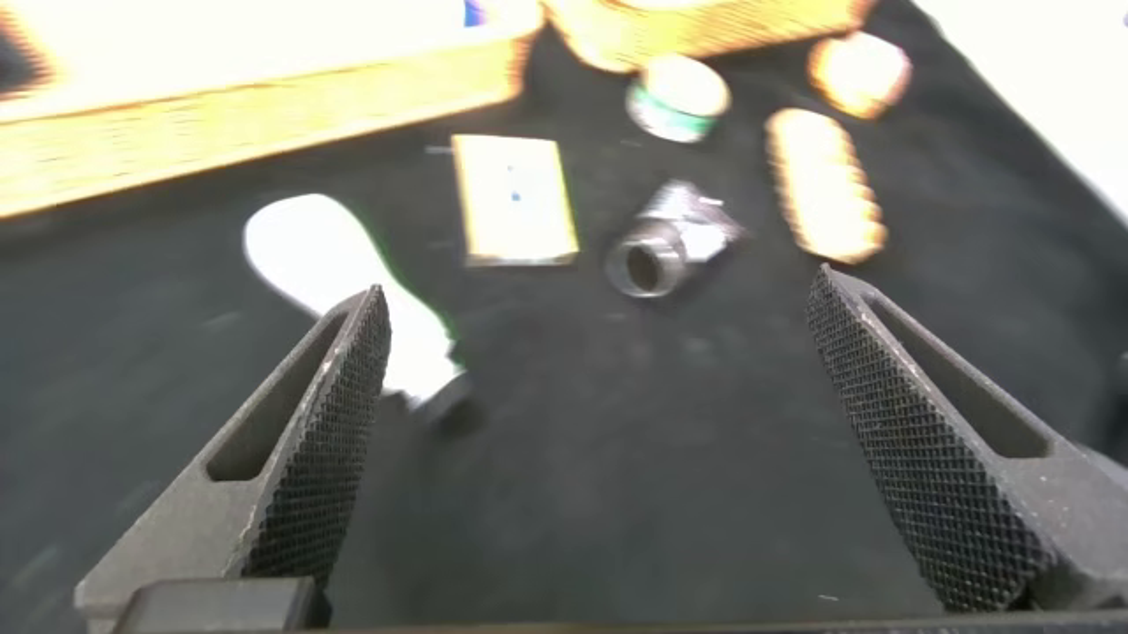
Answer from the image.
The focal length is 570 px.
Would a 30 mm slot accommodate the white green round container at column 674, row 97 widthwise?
no

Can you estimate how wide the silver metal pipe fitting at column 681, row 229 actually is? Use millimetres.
53

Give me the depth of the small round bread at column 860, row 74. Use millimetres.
542

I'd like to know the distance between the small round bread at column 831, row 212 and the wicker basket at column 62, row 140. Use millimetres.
492

